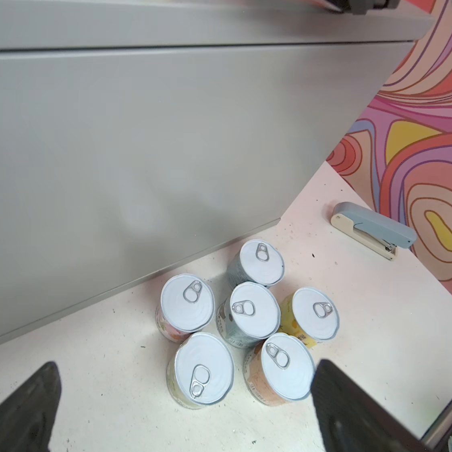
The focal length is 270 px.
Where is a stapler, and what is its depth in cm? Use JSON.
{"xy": [372, 229], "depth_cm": 55.2}
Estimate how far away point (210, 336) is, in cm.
34.4
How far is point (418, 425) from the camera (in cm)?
39.9
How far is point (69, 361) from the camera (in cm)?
34.9
